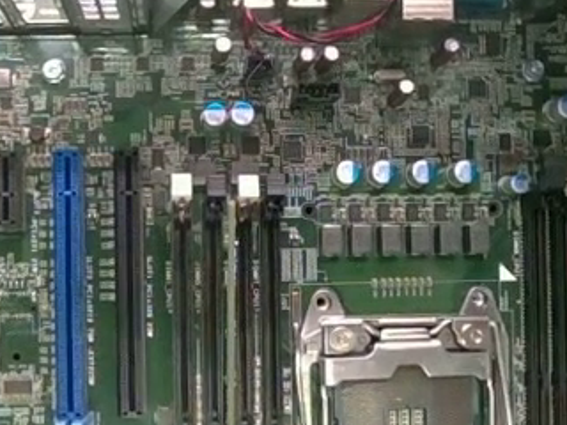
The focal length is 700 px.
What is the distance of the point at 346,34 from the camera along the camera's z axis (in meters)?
0.242

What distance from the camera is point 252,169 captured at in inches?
9.59

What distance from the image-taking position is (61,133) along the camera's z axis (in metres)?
0.239

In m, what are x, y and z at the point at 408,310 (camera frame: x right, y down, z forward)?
(0.044, 0.035, 0.252)

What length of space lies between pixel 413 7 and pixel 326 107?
0.144ft

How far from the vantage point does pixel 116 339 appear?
235 mm

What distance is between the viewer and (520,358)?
25.8 cm

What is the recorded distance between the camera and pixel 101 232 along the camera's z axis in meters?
0.238

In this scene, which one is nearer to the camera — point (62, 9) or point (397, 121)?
point (62, 9)

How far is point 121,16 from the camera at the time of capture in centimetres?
23.1

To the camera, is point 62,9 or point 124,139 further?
point 124,139

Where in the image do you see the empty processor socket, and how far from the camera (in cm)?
[408,422], 24.7 cm

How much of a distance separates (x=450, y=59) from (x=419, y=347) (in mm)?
102

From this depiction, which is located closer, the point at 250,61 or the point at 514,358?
the point at 250,61

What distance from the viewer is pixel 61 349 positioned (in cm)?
22.4

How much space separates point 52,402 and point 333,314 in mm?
103

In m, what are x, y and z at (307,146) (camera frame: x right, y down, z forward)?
(0.008, -0.023, 0.252)

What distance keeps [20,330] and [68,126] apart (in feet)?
0.239
